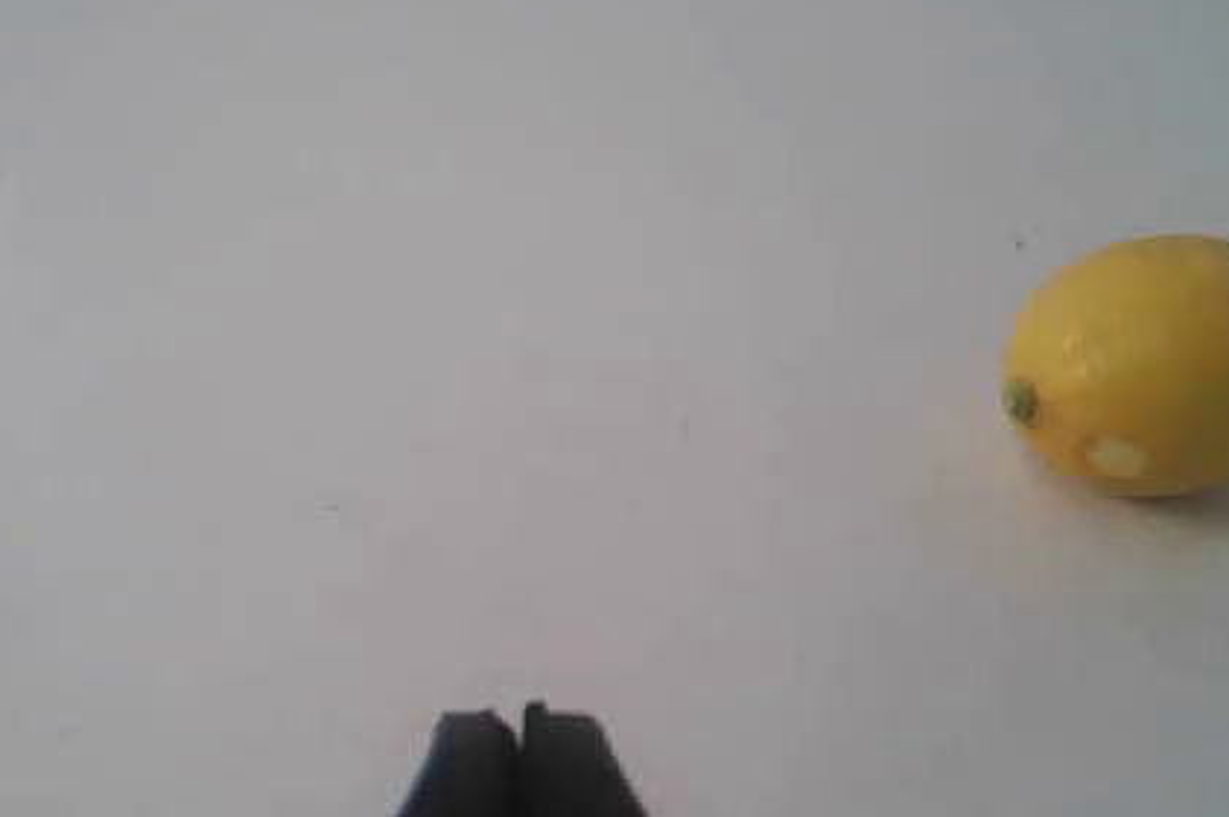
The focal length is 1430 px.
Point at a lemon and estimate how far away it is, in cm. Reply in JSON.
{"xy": [1166, 363], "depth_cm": 28.6}
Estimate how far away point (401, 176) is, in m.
0.434
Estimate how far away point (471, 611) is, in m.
0.303
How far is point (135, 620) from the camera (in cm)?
30.4
